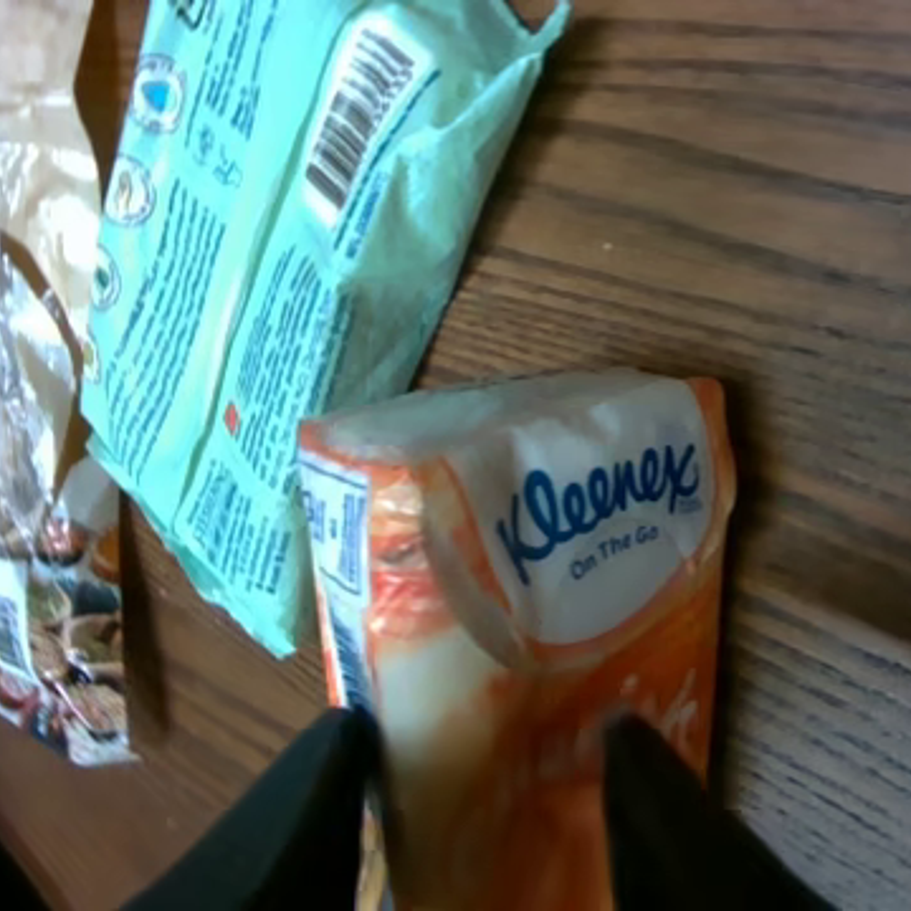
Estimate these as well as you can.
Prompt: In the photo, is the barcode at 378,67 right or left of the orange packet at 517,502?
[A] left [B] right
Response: A

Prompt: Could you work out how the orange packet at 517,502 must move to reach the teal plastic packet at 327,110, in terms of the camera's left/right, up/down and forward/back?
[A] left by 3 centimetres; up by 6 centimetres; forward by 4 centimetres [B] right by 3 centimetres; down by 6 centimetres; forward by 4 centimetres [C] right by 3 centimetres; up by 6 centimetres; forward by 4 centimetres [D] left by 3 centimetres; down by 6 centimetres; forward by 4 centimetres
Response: A

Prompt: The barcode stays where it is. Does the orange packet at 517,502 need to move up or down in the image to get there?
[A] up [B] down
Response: A

